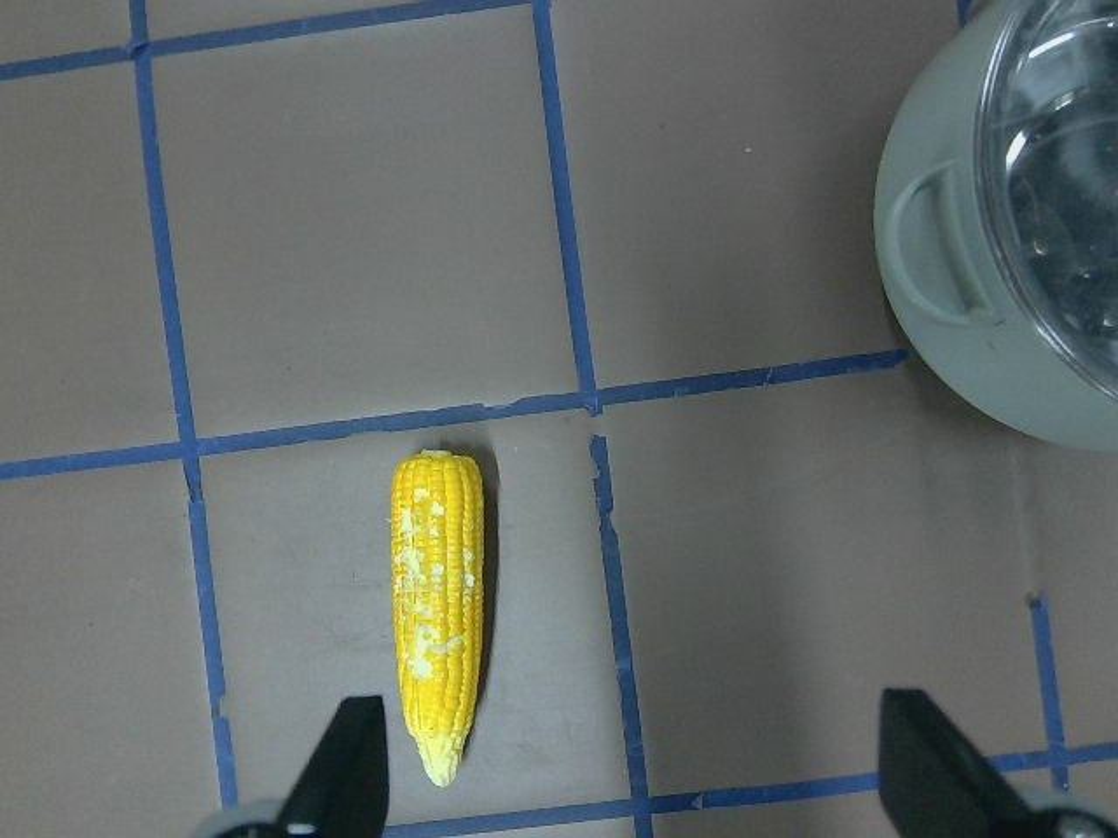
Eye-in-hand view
Query: Could you tell me the width of the corn, in cm? Leave out the unit.
Result: 4.7
Query: How long would the corn be if I held it up to a ruler, in cm? Leave out the unit.
Result: 18.4
Query: What is the distance between the camera and the lid, in cm? Leave out the unit.
Result: 40.9
